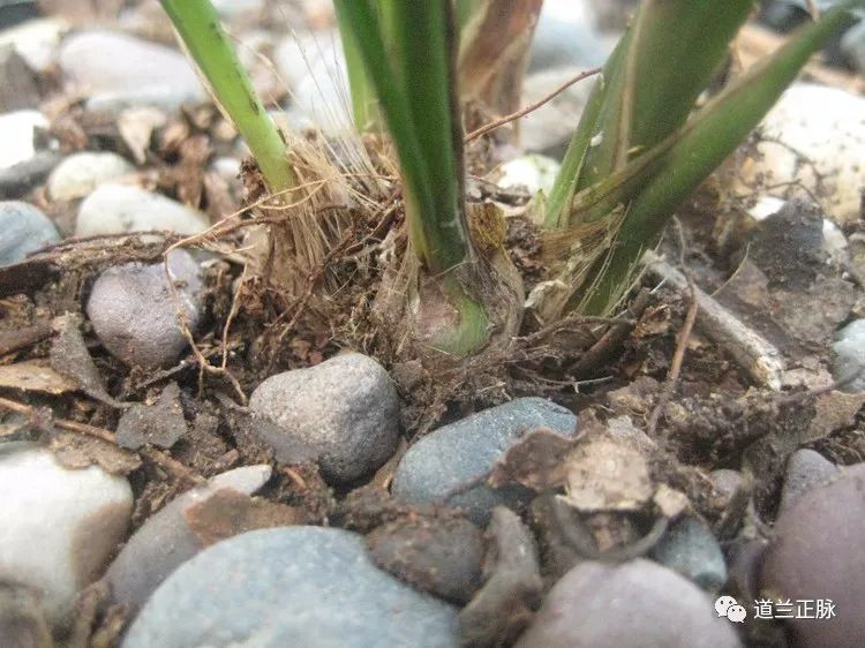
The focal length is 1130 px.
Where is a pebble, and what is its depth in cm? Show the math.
Pixel: (626, 610)
Edge pixels: (541, 608), (732, 626)
Size in the image = √((732 - 541)² + (626 - 608)²) = 192 px
Physical size ≈ 2.1 cm
Distance = focal length · physical size / size in the image = 1130 · 2.1 / 192 = 12.4 cm
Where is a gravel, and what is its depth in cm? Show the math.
Pixel: (475, 456)
Edge pixels: (399, 497), (563, 407)
Size in the image = √((563 - 399)² + (497 - 407)²) = 187 px
Physical size ≈ 2.5 cm
Distance = focal length · physical size / size in the image = 1130 · 2.5 / 187 = 15.1 cm
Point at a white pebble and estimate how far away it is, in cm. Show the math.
Pixel: (135, 212)
Edge pixels: (79, 209), (207, 217)
Size in the image = √((207 - 79)² + (217 - 209)²) = 128 px
Physical size ≈ 2.3 cm
Distance = focal length · physical size / size in the image = 1130 · 2.3 / 128 = 20.3 cm
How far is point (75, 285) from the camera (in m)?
0.17
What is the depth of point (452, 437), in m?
0.15
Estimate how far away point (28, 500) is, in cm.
14.8
